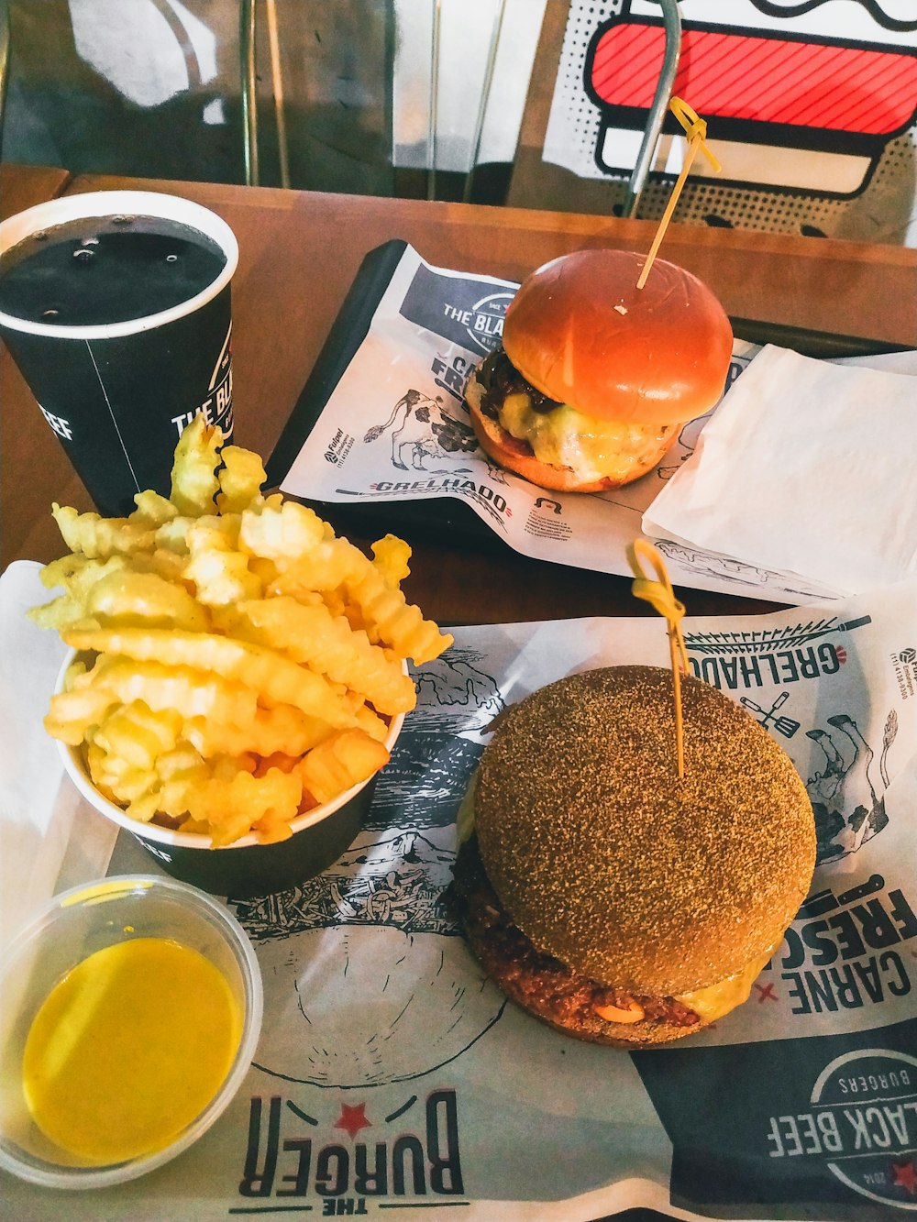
Compute the norm of the vector from the wooden skewer with yellow tip seen at <674, 620> to the black paper cup seen at <244, 853>. (Unit: m)

about 0.150m

In the actual world, the crinkled fry seen at <223, 663> is how far from the burger with brioche bun seen at <631, 857> (m)?

about 0.144m

Which object, the black paper cup seen at <244, 853> or the spot at pixel <357, 907>, has more distance to the camera?

the spot at pixel <357, 907>

Depth reading at the wooden skewer with yellow tip seen at <674, 620> (m)?

about 0.313m

0.6m — is the burger with brioche bun seen at <631, 857> closer than that to the camera?

yes

From the camera's viewpoint, is the spot at pixel <660, 919> closer in than the crinkled fry seen at <223, 663>?

no

Could you figure out which of the spot at pixel <244, 571> and the spot at pixel <880, 827> is farther away?

the spot at pixel <880, 827>

